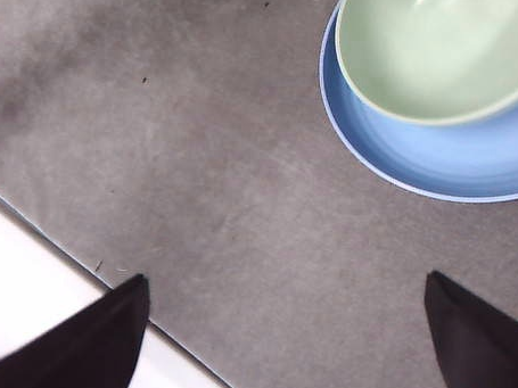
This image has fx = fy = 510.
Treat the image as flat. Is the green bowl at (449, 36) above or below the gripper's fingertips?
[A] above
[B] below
A
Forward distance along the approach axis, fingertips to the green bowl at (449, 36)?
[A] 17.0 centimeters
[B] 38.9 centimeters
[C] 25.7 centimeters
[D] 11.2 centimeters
C
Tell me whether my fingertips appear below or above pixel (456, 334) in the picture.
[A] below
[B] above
B
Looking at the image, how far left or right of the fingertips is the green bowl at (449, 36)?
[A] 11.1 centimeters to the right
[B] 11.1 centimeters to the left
A
